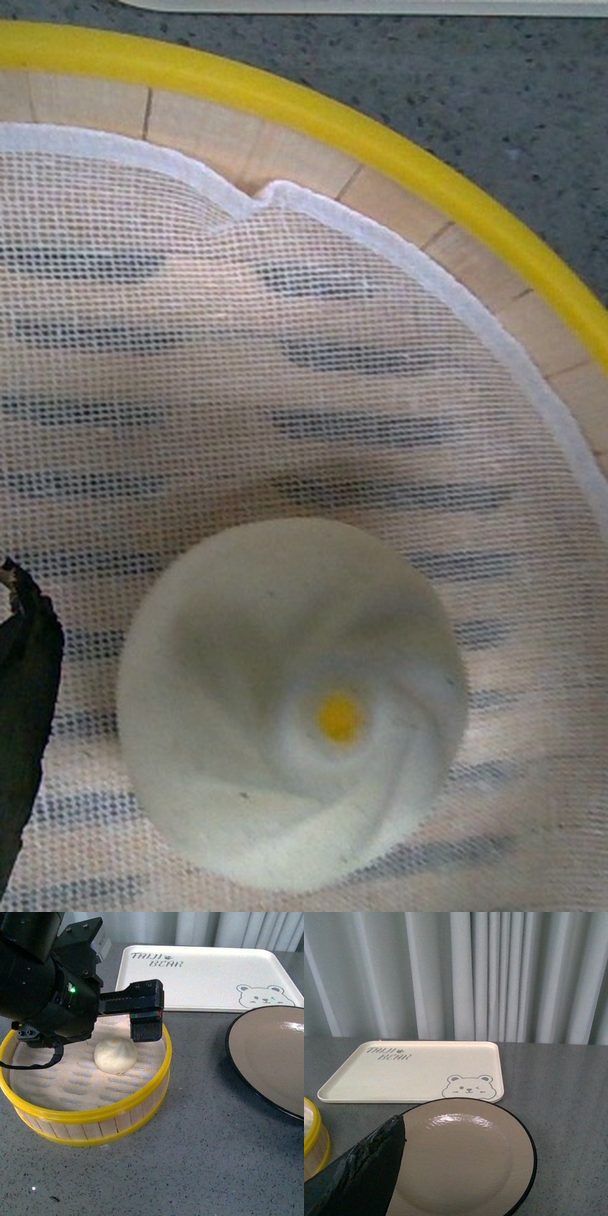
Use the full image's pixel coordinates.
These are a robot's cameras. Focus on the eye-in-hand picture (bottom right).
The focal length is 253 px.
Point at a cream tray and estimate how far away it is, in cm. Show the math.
Pixel: (414, 1070)
Edge pixels: (335, 1071), (501, 1071)
Apparent size = 501 - 335 = 166 px
Actual size ≈ 38.1 cm
Depth = focal length × actual size / apparent size = 253 × 38.1 / 166 = 58.1 cm
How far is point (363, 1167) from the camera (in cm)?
7.2
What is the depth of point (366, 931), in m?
0.59
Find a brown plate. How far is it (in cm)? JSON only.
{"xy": [462, 1166], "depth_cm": 35.3}
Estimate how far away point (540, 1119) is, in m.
0.46
